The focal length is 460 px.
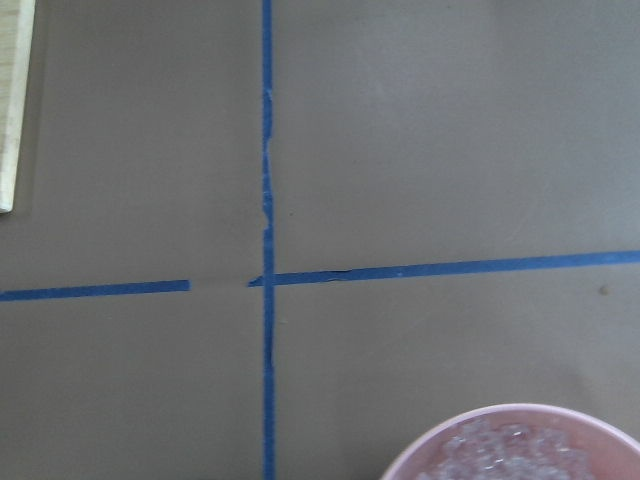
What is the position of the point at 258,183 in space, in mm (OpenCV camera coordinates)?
(-57, -50, 424)

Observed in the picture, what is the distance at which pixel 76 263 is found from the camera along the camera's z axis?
0.432m

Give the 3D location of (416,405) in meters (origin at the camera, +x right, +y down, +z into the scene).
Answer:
(0.076, 0.134, 0.371)

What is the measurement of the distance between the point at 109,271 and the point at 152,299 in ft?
0.168

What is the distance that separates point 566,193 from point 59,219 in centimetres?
46.0

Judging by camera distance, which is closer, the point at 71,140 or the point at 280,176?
the point at 280,176

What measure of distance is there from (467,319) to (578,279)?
9.4 cm

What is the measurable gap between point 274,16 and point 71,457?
0.446 meters

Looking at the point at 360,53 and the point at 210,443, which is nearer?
the point at 210,443

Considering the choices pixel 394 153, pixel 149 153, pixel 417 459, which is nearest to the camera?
pixel 417 459

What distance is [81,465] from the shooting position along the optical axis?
1.298ft

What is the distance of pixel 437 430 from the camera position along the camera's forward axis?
0.277 metres

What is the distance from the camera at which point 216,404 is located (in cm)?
39.1

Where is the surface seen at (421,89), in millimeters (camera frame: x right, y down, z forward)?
(91, -136, 421)

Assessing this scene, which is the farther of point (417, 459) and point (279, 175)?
point (279, 175)

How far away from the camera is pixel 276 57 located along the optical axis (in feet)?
1.463

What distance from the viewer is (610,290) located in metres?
0.369

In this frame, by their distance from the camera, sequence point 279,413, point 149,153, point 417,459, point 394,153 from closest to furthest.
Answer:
point 417,459, point 279,413, point 394,153, point 149,153

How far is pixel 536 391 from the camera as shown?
362mm

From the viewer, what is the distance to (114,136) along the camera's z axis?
0.452 meters

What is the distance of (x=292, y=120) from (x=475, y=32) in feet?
0.611

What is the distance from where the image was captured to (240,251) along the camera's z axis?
1.355ft

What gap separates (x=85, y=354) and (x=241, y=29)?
341 mm
